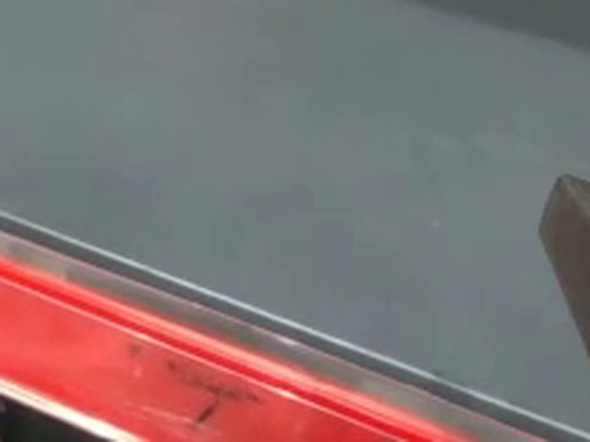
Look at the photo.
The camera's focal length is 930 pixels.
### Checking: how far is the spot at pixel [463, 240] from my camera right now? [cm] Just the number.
28.4

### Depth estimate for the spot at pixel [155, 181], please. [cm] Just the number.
27.5

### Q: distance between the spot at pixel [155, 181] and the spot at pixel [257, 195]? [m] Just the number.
0.031

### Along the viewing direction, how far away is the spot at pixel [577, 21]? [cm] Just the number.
36.2

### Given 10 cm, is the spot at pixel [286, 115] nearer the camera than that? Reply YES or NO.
NO

